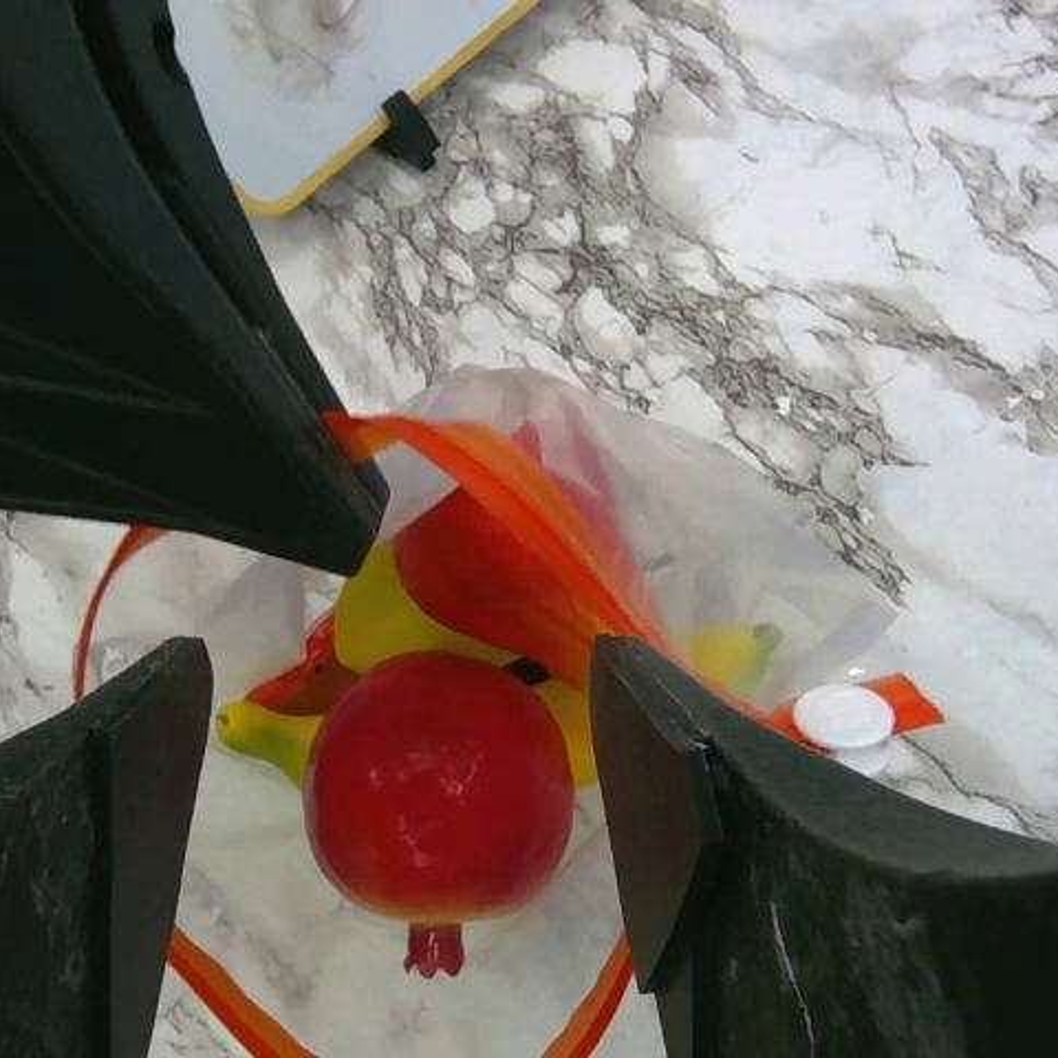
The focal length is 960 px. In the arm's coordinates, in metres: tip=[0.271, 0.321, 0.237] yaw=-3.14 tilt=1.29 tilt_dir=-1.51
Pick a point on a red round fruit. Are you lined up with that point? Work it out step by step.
Red round fruit: pixel (435, 787)
Going straight down, the gripper lands at: (490, 765)
Gap right in the picture ≈ -0.014 m
Gap up in the picture ≈ -0.006 m
Picture right, in the arm's axes = (cos(yaw), sin(yaw)) = (cos(-3.14), sin(-3.14)) = (-1.000, -0.002)
Picture up, in the arm's axes = (-sin(yaw), cos(yaw)) = (0.002, -1.000)
Move = gap right × picture right + gap up × picture up = -0.014 × (-1.000, -0.002) + (-0.006) × (0.002, -1.000) = (0.014, 0.006) m
New position = tip + move = (0.271, 0.321) + (0.014, 0.006) = (0.285, 0.327) m
Distance to move = √(0.014² + 0.006²) = 0.015 m
Lined up (within 0.02 m)? 0.015 < 0.02, so yes
